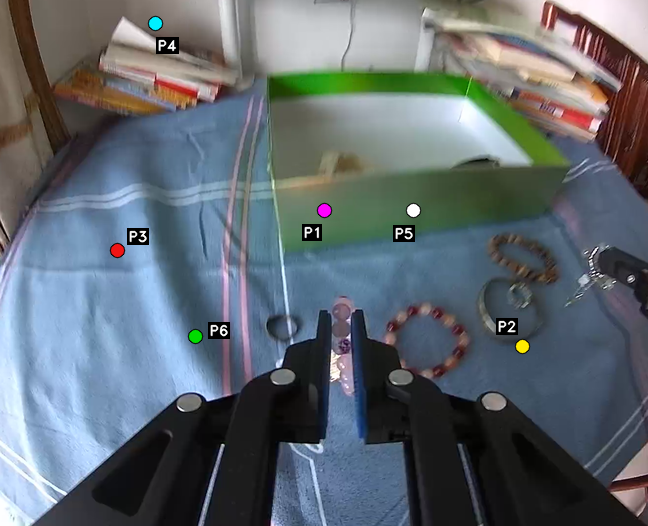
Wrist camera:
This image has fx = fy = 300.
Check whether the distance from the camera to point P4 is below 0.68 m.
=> yes
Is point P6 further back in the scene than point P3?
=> no
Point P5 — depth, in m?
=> 0.221 m
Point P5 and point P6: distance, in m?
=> 0.185 m
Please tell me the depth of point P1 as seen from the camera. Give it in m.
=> 0.205 m
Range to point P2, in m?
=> 0.188 m
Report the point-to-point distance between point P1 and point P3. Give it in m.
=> 0.203 m
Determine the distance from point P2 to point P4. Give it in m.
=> 0.713 m
